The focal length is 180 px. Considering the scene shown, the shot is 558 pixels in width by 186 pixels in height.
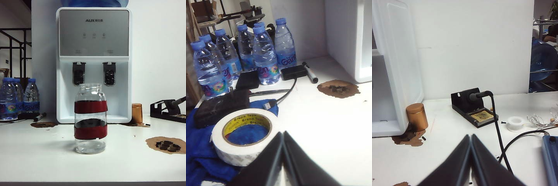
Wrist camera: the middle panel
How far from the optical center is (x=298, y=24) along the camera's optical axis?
1.989 ft

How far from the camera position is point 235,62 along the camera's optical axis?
608 millimetres

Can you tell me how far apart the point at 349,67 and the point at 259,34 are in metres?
0.26

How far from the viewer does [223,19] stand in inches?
129.77

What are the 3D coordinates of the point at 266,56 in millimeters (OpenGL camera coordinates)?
(-35, 104, -500)

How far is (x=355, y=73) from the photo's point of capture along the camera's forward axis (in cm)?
42.6

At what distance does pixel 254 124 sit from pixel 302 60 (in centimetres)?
38.7

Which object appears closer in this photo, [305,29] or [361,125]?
[361,125]

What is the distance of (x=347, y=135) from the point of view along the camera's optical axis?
1.009ft

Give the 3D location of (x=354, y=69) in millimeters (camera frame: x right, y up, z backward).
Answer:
(183, 57, -423)

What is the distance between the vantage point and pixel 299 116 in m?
0.38

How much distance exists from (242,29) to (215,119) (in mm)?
344

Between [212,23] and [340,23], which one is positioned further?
[212,23]

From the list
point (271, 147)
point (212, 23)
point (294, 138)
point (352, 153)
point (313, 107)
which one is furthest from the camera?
point (212, 23)

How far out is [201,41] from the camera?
44.6cm

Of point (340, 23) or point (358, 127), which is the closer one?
point (358, 127)

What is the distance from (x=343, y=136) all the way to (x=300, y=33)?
1.399 ft

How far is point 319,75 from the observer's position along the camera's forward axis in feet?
1.73

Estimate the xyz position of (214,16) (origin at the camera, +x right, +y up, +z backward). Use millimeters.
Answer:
(-1154, 1372, -3210)

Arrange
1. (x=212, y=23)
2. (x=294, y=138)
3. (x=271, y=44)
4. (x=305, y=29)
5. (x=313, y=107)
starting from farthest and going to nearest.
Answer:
(x=212, y=23) > (x=305, y=29) > (x=271, y=44) > (x=313, y=107) > (x=294, y=138)

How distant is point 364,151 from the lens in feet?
0.90

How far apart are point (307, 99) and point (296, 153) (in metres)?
0.36

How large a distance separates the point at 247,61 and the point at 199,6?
302.4cm
